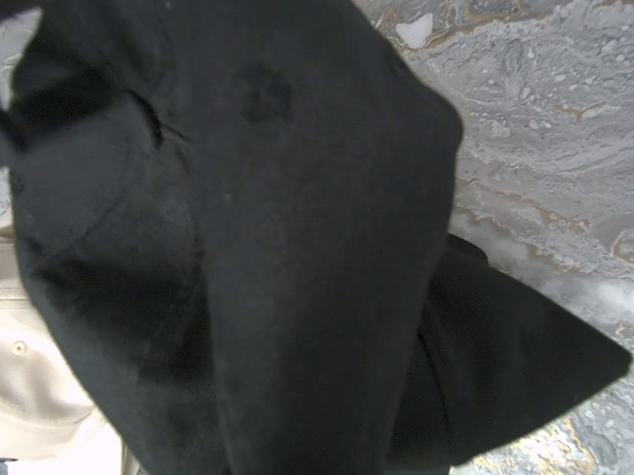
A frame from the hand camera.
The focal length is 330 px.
Question: How far are pixel x=593, y=404 and pixel x=536, y=278 from each other?
(A) 6.4 centimeters (B) 13.6 centimeters (C) 3.0 centimeters
Answer: A

Question: What distance separates pixel x=524, y=60 from pixel x=529, y=230?
(A) 8.7 centimeters (B) 18.0 centimeters (C) 4.2 centimeters (D) 2.0 centimeters
Answer: A

Question: I need the actual distance from pixel x=484, y=4 to pixel x=564, y=447, not the on-screen one.
(A) 39.5 centimeters (B) 23.1 centimeters
Answer: B

